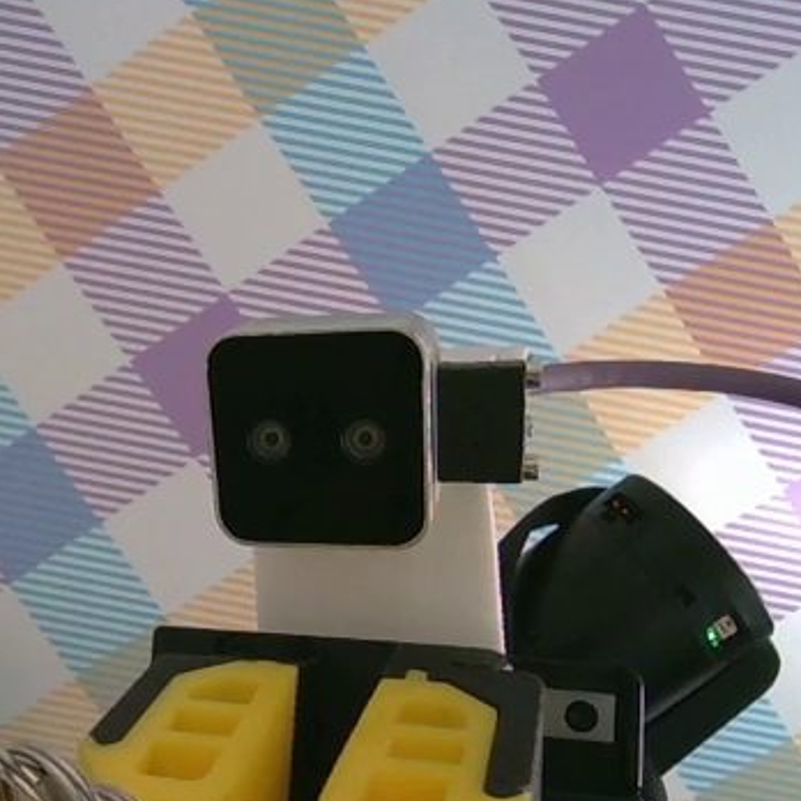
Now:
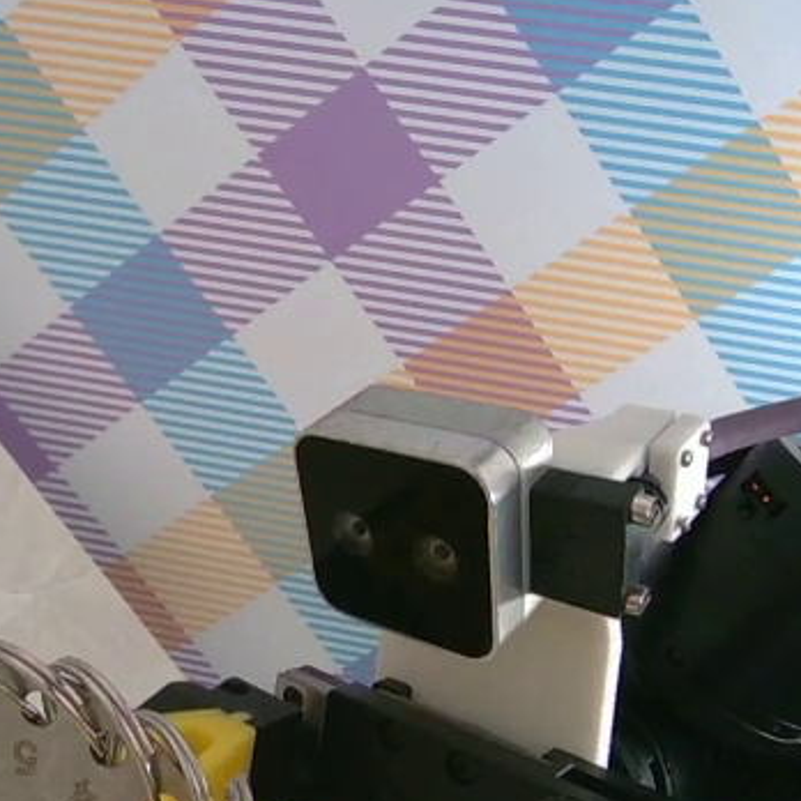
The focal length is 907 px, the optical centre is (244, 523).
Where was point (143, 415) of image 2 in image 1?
[11, 596]
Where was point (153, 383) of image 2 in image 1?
[22, 565]
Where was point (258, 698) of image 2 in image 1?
moved
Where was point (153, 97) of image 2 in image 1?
[34, 306]
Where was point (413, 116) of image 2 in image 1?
hidden
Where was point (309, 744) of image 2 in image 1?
moved
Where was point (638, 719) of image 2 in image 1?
out of view
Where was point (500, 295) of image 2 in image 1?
hidden
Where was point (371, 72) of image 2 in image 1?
[233, 297]
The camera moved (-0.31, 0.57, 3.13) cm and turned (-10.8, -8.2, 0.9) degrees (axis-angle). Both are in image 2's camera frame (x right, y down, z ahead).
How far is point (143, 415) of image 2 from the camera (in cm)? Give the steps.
In image 1: (11, 596)
Lens distortion: small
Corrected for the turn = (11, 596) rotated by (10.8, 8.2, -0.9) degrees = (145, 427)
Disparity in y = 427 - 415 = 12 px
Pixels from centre = 427 - 523 = -96 px
Depth = (focal length * move down - pixels from centre * move ahead) / disparity = (907 * 0.57 - (-96) * 3.13) / 12 = (516.99 - (-300.48)) / 12 = 817.47 / 12 = 68.1 cm
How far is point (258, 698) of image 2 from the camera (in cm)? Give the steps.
In image 1: it moved, so can't triangulate
Depth ~ 19.5 cm
